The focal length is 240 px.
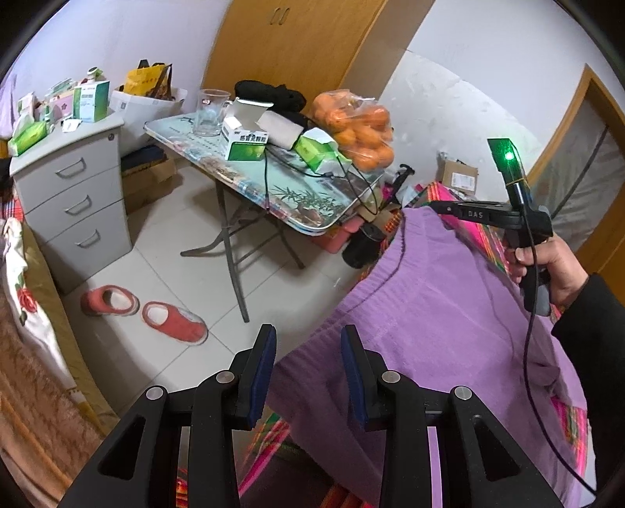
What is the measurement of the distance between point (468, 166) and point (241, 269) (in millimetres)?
1240

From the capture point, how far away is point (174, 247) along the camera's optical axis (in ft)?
3.086

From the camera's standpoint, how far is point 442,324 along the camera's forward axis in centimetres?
16.5

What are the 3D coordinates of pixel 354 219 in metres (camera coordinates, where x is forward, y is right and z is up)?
(1.214, 0.222, 0.255)

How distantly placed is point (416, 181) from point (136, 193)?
1518 mm

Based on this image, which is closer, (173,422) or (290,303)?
(173,422)

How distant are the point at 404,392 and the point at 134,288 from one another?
0.980m

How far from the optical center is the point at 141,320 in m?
0.686

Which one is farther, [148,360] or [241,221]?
[241,221]

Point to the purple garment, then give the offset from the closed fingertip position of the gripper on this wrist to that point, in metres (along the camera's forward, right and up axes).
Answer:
(430,332), offset (0.025, 0.087, -0.012)

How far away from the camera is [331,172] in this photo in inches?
22.12

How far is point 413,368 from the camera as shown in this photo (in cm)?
13.1

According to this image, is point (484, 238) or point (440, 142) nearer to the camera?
point (484, 238)

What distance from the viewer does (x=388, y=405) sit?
0.067 meters

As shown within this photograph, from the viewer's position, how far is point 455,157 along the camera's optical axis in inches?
42.07

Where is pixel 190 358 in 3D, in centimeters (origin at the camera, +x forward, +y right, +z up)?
(69.1, -40.2, -29.6)

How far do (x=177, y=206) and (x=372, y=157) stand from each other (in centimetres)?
99.3

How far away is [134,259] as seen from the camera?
0.814 m
